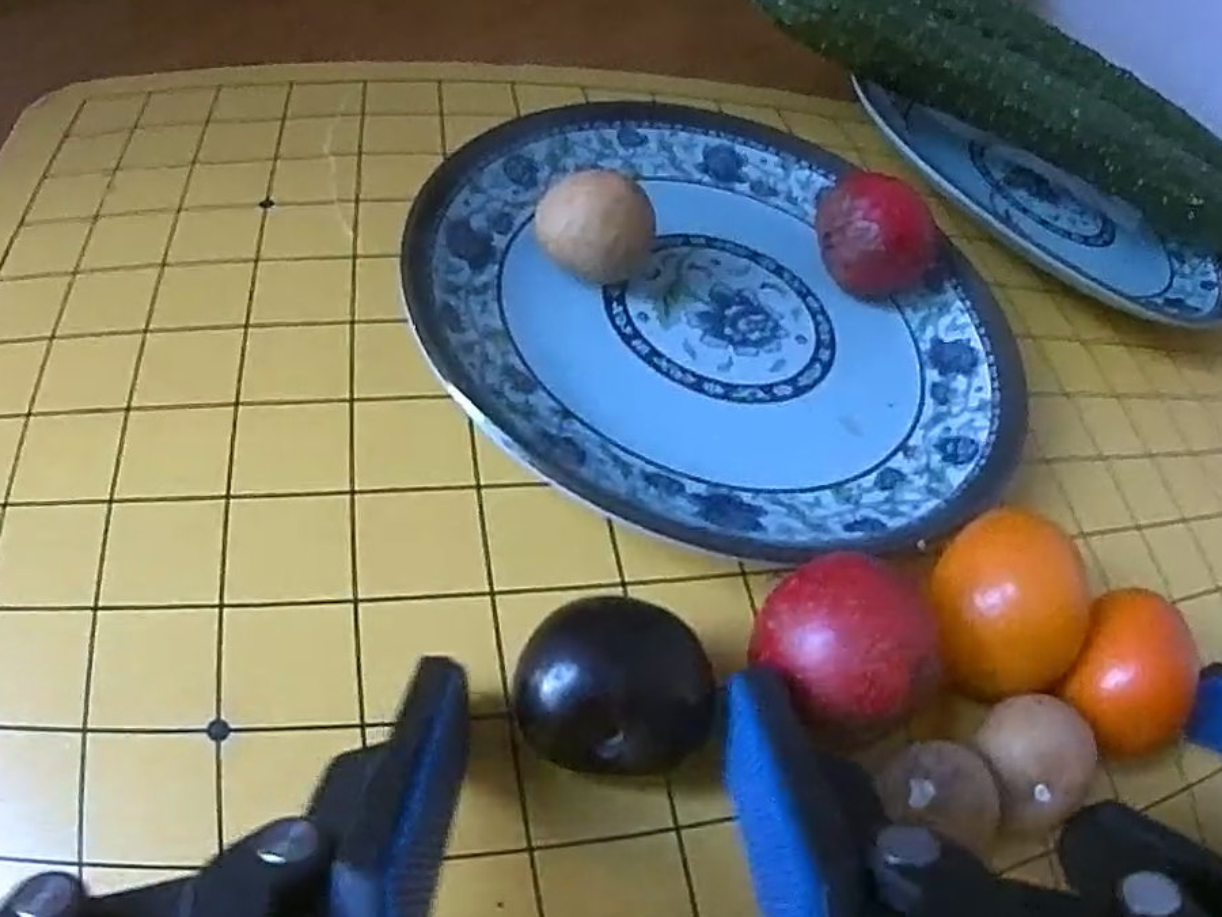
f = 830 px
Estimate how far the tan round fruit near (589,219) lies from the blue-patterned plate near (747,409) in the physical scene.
The 3D distance between the blue-patterned plate near (747,409) and the tan round fruit near (589,219) comes to 5.3 centimeters.
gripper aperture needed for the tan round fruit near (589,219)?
Side to side, the width of the tan round fruit near (589,219) is about 2.6 centimeters.
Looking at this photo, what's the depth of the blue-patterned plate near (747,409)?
The camera is separated from the blue-patterned plate near (747,409) by 17.2 centimeters.
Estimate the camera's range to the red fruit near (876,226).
In camera coordinates, the red fruit near (876,226) has a depth of 18.3 centimeters.
